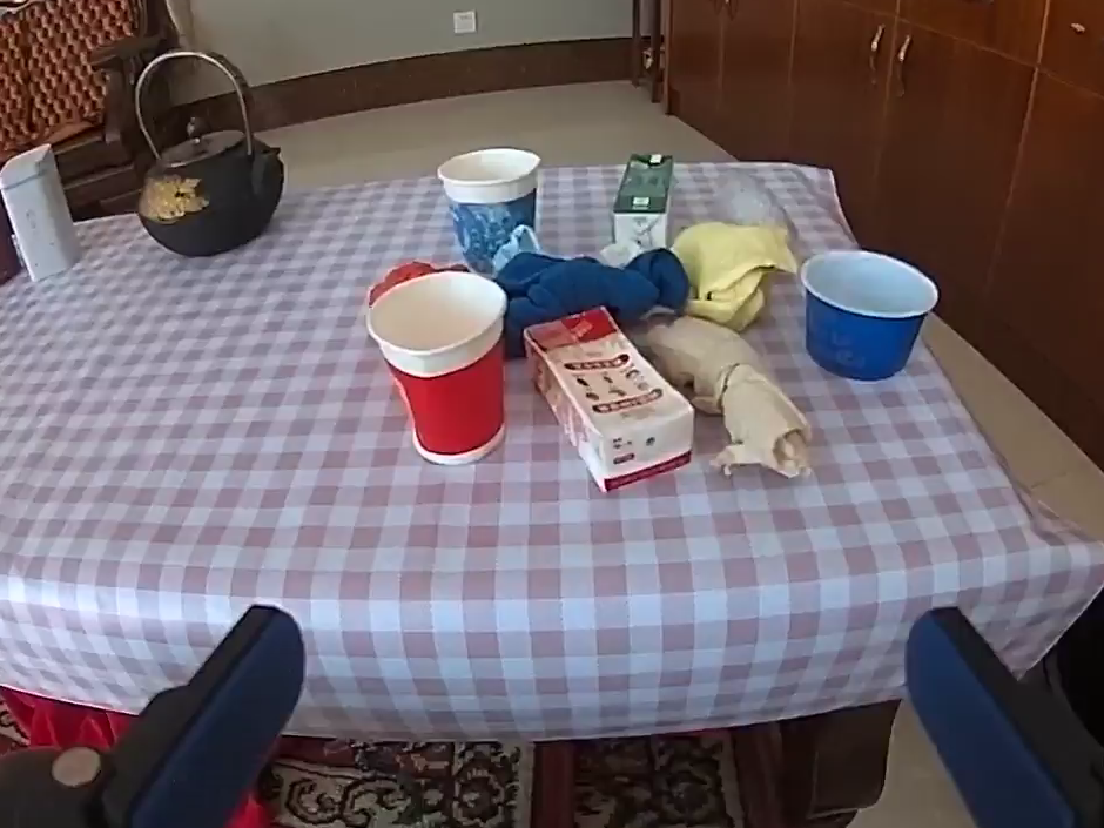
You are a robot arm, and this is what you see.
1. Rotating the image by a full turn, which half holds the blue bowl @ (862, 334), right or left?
right
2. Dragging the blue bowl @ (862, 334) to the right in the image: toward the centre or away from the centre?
away from the centre
